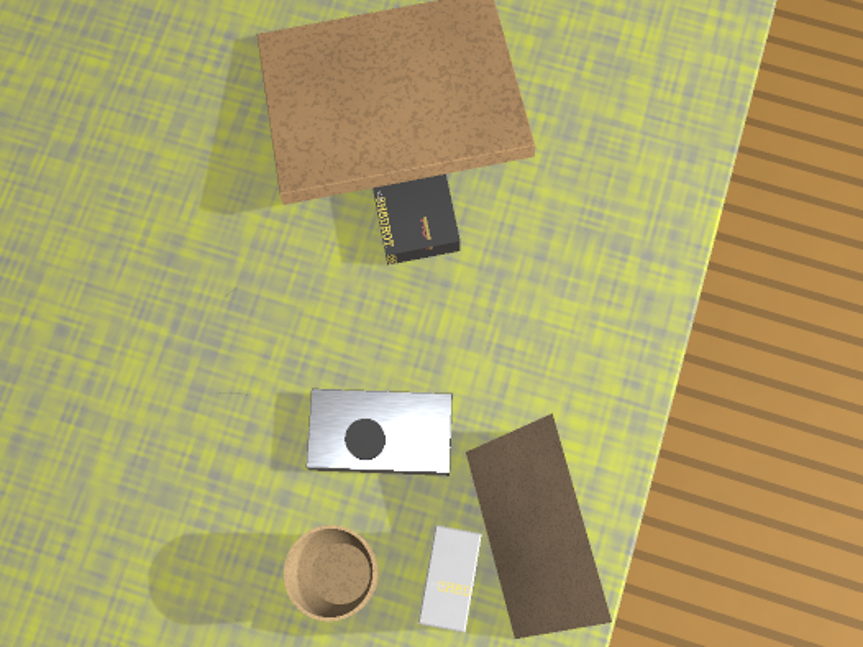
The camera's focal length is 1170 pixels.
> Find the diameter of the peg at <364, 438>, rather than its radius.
2 cm
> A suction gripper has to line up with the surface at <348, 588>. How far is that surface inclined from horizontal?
0°
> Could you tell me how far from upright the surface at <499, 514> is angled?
30°
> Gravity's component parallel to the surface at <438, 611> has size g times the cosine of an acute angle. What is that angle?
90°
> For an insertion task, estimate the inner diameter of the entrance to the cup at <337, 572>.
4 cm
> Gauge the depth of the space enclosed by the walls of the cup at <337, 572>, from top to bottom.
6 cm
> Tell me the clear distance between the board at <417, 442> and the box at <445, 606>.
3 cm
